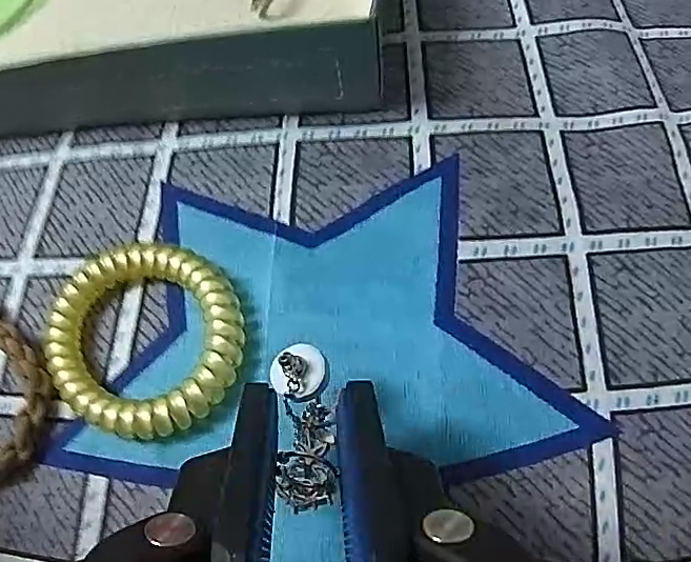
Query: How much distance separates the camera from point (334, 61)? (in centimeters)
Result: 17.7 cm or so.
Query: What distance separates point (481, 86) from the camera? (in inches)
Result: It's 7.7 in away.
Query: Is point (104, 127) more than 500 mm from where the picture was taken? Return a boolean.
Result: False
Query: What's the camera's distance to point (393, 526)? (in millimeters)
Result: About 79 mm.
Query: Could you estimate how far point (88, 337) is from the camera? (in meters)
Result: Depth: 0.166 m.
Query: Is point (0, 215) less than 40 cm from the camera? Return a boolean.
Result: True
